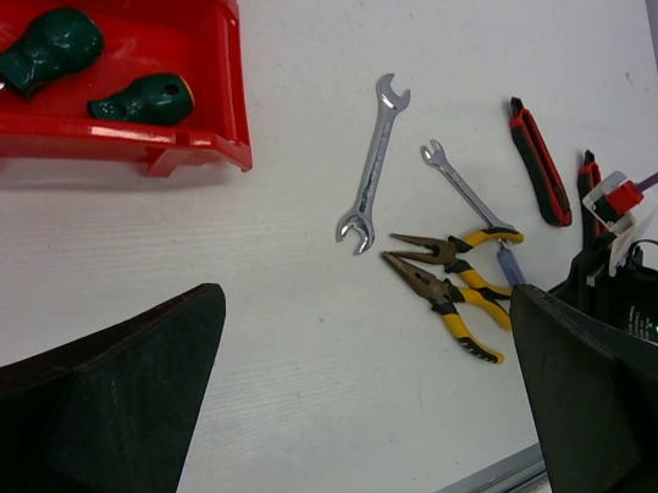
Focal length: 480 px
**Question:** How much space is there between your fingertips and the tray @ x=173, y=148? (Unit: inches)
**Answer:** Approx. 6in.

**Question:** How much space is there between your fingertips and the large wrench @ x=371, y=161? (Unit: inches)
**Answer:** Approx. 11in.

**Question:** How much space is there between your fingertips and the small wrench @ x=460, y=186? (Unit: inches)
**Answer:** Approx. 13in.

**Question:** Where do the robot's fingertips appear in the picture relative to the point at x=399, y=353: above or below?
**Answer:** Above.

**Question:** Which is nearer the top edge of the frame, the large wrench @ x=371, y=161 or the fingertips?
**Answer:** The large wrench @ x=371, y=161.

